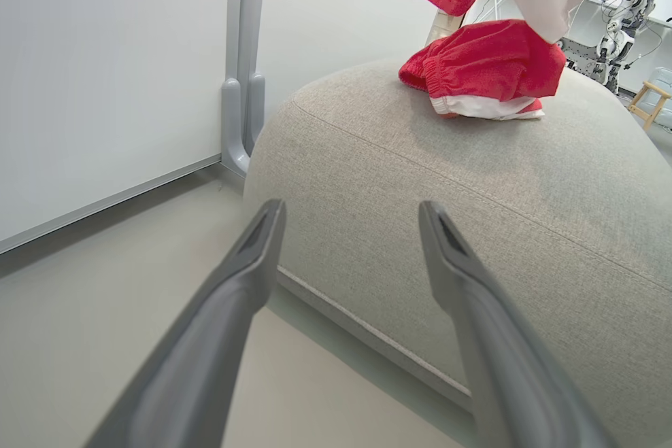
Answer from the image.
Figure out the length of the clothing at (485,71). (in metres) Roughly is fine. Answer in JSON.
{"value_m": 0.17}
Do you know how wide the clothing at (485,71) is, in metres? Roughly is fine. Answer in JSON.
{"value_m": 0.10}
